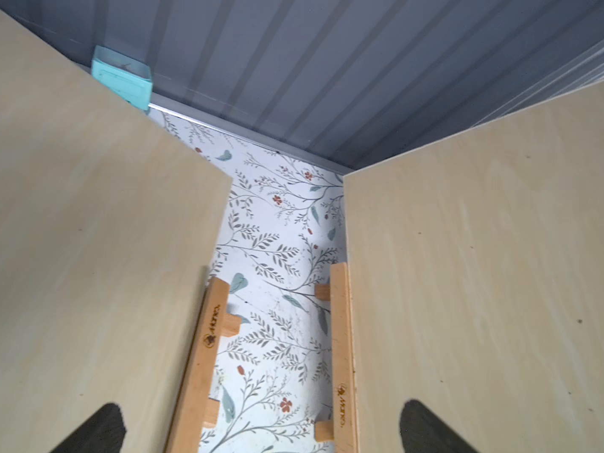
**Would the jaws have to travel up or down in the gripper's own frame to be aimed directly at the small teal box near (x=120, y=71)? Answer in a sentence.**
In the gripper's frame, the vertical direction toward the small teal box near (x=120, y=71) is up.

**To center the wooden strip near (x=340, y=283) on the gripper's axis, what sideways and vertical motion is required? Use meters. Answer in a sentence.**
The alignment correction needed for the wooden strip near (x=340, y=283) in the gripper frame is 0.097 m to the right and 0.096 m down.

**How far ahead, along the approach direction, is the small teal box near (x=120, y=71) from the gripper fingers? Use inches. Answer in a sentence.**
The forward offset of the small teal box near (x=120, y=71) from the gripper's fingertips along the tool axis is 11.3 in.

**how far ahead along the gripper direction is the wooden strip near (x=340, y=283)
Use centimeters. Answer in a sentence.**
The along-axis distance from the fingertips to the wooden strip near (x=340, y=283) works out to 22.9 cm.

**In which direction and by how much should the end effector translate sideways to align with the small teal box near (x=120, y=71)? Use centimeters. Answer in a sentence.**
Taken left-right from the claw, the small teal box near (x=120, y=71) is located 14.7 cm to the left.

